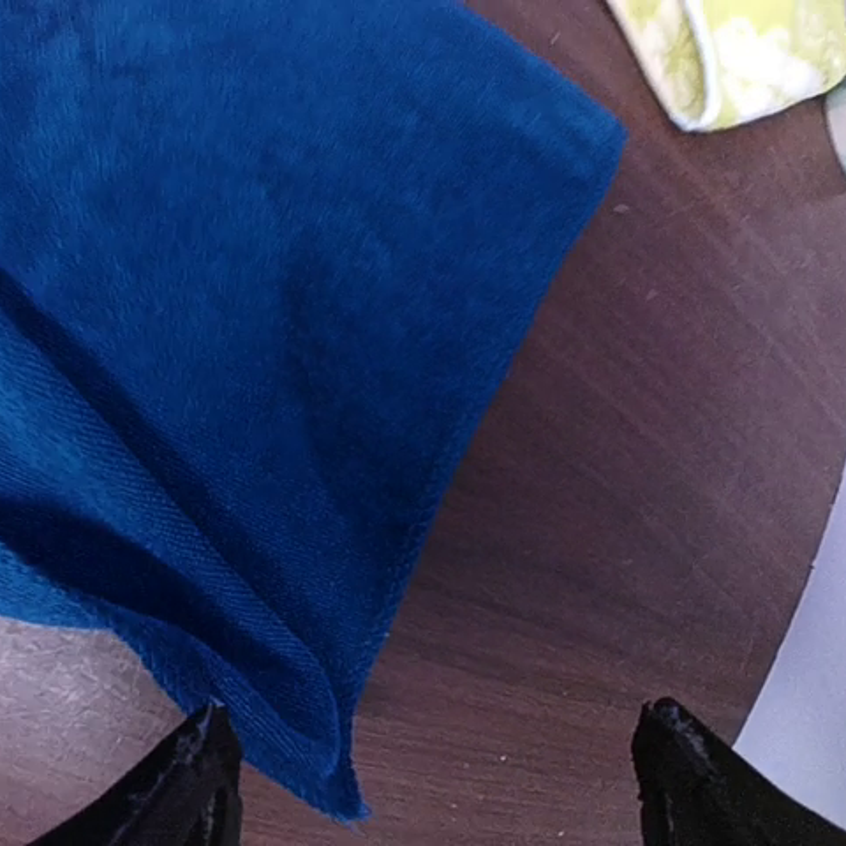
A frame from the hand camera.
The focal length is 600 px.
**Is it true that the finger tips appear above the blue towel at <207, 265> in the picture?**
No.

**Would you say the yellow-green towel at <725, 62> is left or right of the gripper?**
Right.

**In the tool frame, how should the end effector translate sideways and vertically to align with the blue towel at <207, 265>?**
Left 55 mm / up 67 mm.

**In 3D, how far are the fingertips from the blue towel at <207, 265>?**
114 mm.

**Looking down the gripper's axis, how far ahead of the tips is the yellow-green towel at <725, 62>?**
175 mm.

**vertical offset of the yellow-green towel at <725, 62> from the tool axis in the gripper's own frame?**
Up 143 mm.

